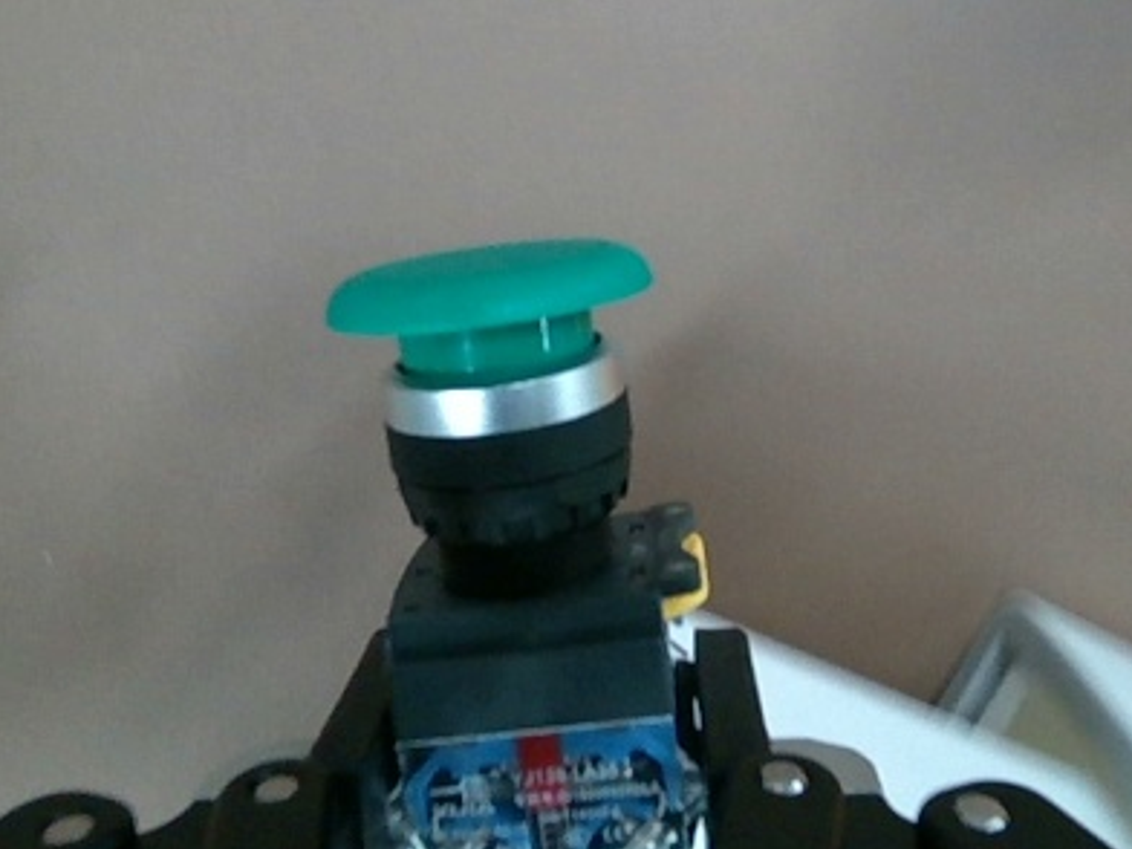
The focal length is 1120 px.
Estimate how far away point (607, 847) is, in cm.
12.7
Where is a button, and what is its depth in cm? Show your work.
Pixel: (495, 307)
Endpoints: (340, 331), (616, 301)
Size in pixels = √((616 − 340)² + (331 − 301)²) = 278 px
Actual size ≈ 3.3 cm
Distance from the camera = focal length × actual size / size in pixels = 1120 × 3.3 / 278 = 13.3 cm
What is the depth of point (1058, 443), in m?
0.342
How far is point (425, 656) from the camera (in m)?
0.126
